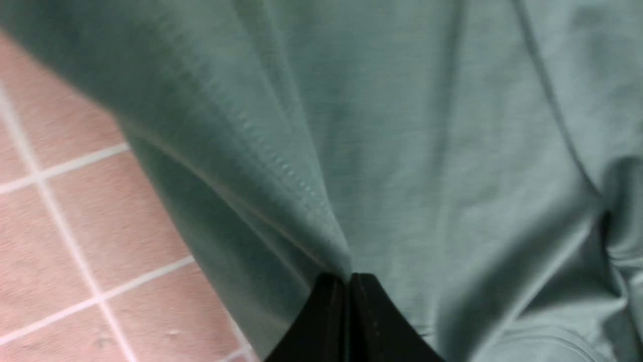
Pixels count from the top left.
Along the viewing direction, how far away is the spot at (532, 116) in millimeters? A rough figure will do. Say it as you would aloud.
Two hundred twelve millimetres

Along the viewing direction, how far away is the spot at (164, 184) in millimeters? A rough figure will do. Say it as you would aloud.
One hundred fifty-eight millimetres

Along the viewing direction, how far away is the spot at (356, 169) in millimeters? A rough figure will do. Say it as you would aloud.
One hundred eighty-eight millimetres

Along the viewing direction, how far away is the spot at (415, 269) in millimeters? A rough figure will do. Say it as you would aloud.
Two hundred nine millimetres

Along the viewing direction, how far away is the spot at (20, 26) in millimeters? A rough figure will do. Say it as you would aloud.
One hundred thirty-two millimetres

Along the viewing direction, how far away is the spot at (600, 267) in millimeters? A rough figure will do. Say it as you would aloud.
Two hundred forty-four millimetres

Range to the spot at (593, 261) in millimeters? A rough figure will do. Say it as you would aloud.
Two hundred forty-four millimetres

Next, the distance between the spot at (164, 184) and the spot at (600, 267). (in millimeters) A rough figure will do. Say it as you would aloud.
Two hundred twenty-three millimetres

